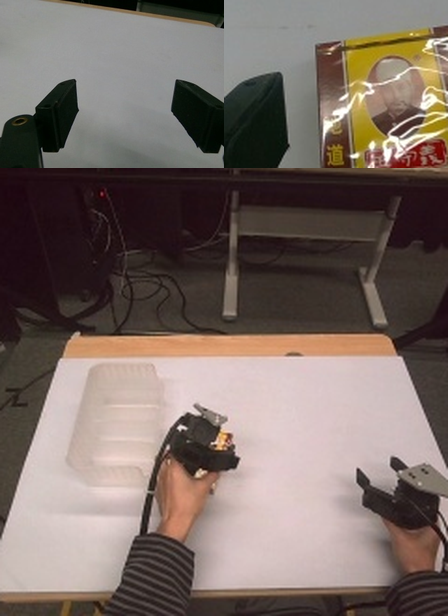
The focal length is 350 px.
range to the spot at (384, 101) (centimeters):
12.9
the yellow box @ (411, 163) depth (from camera) (centimeters):
11.8
the spot at (354, 120) depth estimate (centimeters):
12.8
camera-to-spot at (339, 88) distance (centimeters):
13.5
the spot at (268, 56) depth from viewpoint (centimeters):
17.6
true distance the spot at (304, 18) to the yellow box @ (411, 163) (centimeters):
9.7
measured depth of the spot at (304, 18) (centimeters):
18.1
